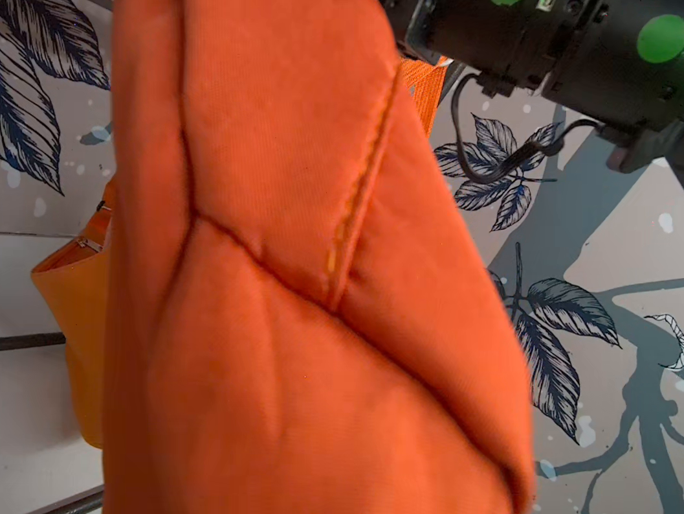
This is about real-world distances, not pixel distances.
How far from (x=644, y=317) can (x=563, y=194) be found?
0.613ft

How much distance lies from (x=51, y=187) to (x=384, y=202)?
69.5 centimetres

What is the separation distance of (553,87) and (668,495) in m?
0.651

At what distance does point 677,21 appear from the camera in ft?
0.543

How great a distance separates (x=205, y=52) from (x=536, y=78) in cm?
16.3

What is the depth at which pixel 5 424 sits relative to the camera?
37.5 centimetres

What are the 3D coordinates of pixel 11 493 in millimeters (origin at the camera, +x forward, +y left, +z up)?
(337, 277, -185)

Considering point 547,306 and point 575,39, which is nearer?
point 575,39

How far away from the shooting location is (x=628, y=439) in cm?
62.7

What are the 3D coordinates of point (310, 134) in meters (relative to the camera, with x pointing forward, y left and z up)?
(0.066, 0.005, 0.017)

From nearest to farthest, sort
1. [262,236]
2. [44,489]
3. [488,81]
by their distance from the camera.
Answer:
[262,236] → [488,81] → [44,489]

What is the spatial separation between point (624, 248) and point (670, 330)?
113 millimetres

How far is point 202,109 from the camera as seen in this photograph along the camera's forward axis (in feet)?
0.214

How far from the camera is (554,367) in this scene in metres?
0.670

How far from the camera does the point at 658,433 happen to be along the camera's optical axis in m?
0.609

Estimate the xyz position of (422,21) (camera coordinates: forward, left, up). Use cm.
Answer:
(18.3, -3.2, 8.9)

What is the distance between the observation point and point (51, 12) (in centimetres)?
48.8

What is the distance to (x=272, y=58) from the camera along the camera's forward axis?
7.0 cm

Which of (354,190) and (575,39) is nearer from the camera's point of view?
(354,190)

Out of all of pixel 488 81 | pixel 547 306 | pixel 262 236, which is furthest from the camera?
pixel 547 306

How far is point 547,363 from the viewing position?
675 millimetres

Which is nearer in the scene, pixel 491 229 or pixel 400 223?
pixel 400 223

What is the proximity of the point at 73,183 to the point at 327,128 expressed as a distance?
692mm
